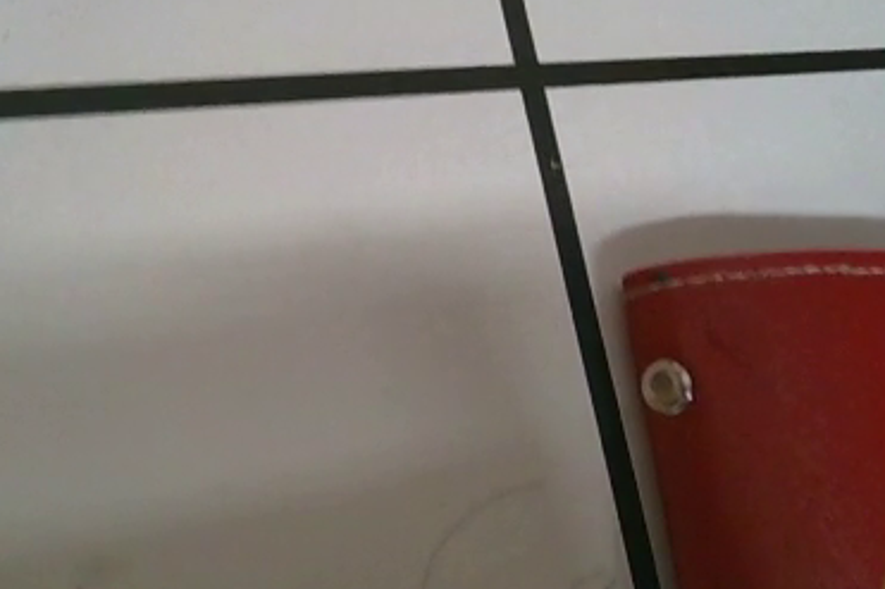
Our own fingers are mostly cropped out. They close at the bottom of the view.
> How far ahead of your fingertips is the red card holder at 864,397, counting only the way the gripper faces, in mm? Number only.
35
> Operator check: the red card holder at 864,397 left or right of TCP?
right
